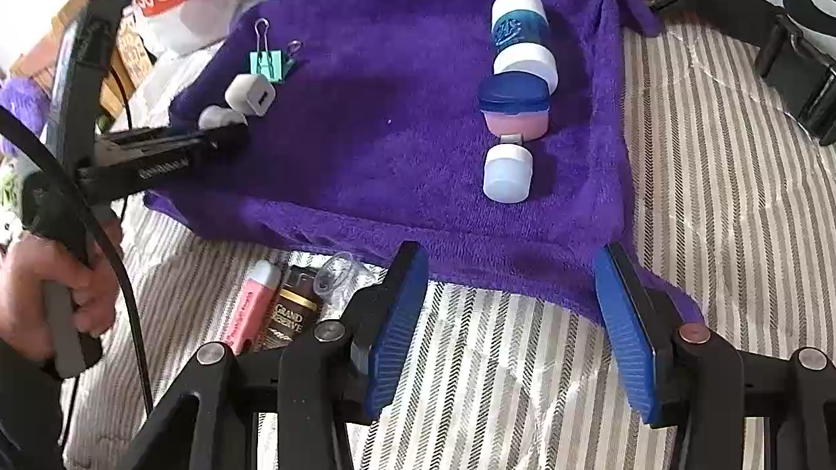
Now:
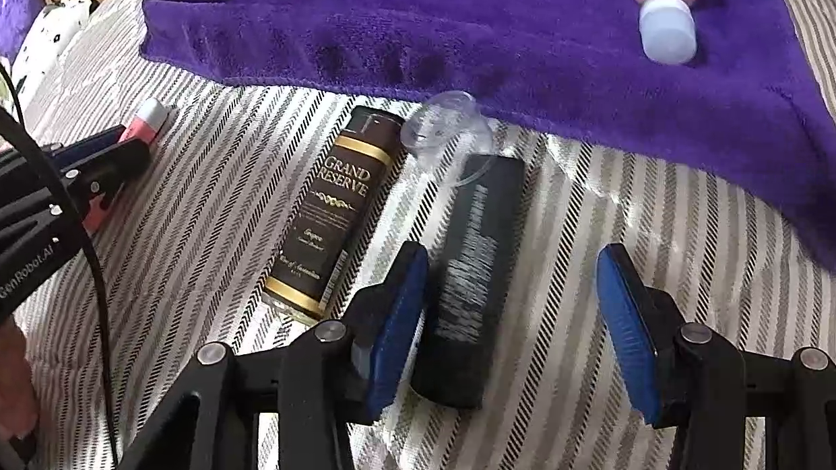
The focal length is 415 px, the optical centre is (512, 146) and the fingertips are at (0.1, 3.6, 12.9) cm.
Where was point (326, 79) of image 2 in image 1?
[268, 240]
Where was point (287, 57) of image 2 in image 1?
[237, 227]
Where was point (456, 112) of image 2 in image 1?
[350, 263]
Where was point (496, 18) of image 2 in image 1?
[382, 176]
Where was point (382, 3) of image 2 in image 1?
[305, 166]
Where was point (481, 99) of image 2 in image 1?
[362, 255]
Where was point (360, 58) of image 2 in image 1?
[283, 234]
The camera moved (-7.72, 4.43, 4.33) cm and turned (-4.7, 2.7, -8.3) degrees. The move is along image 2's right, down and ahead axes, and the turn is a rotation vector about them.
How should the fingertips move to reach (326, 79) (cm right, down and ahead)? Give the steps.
In image 1: (268, 240)
Lens distortion: too large to triangulate
Depth by eye: about 15.6 cm
Right of the camera: about -7.6 cm
Down from the camera: about -2.8 cm
From the fingertips = (right, down, depth) - fingertips = (-7.6, -2.8, 15.6) - (0.1, 3.6, 12.9) = (-7.7, -6.4, 2.7) cm
Between the fingers? no
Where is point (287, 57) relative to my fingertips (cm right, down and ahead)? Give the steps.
In image 1: (237, 227)
Lens distortion: too large to triangulate
Depth by eye: about 15.0 cm
Right of the camera: about -9.3 cm
Down from the camera: about -3.7 cm
From the fingertips = (right, down, depth) - fingertips = (-9.3, -3.7, 15.0) - (0.1, 3.6, 12.9) = (-9.4, -7.3, 2.1) cm
Between the fingers? no
